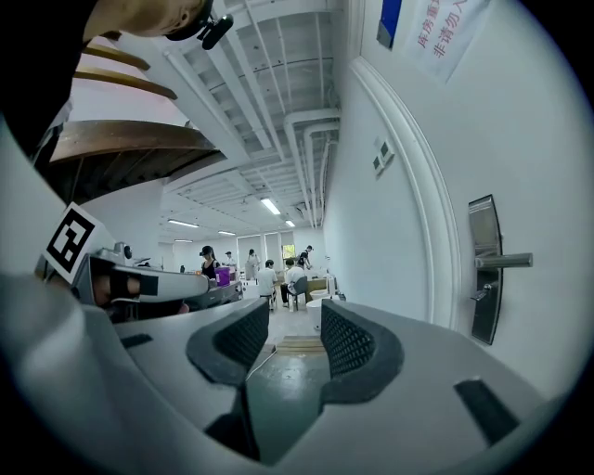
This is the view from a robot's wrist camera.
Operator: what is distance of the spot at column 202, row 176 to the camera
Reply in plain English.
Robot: 1.79 m, roughly.
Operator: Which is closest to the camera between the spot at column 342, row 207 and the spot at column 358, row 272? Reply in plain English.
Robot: The spot at column 358, row 272 sits closer.
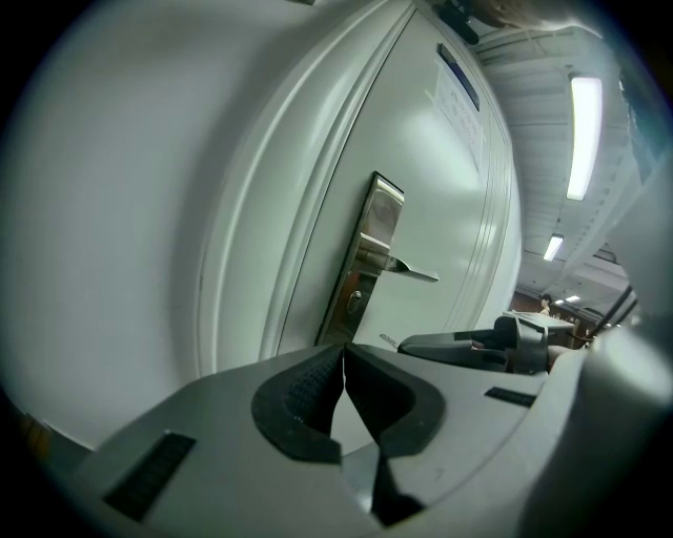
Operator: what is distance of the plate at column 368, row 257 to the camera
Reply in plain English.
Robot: 0.23 m, roughly.
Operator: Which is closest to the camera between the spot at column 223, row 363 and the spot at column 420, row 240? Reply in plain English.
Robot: The spot at column 223, row 363 sits closer.
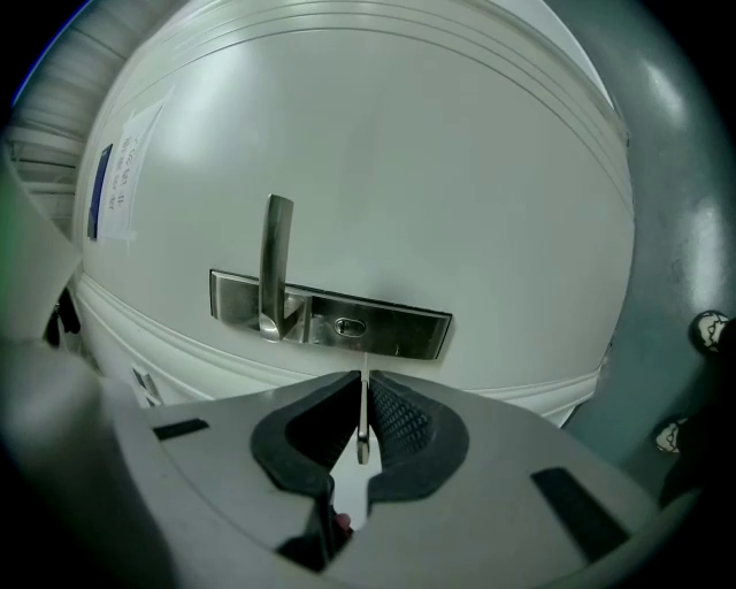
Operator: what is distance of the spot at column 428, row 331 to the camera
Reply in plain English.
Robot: 0.21 m, roughly.
